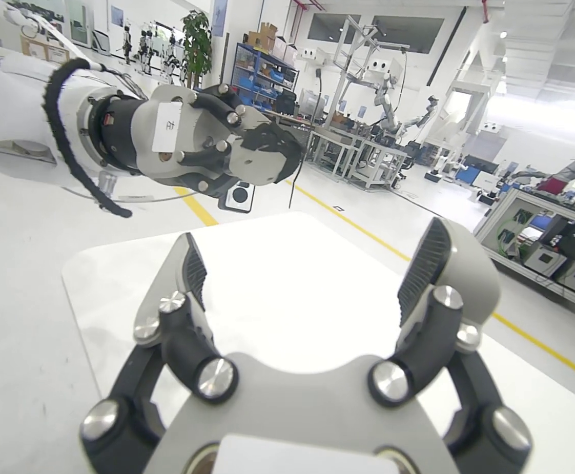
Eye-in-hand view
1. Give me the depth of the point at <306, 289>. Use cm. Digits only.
47.3
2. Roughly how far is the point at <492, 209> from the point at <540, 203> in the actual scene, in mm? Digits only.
430
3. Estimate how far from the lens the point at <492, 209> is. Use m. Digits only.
2.646
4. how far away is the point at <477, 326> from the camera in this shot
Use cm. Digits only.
6.9
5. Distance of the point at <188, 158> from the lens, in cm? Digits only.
16.0
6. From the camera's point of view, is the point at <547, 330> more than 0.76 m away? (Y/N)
Y
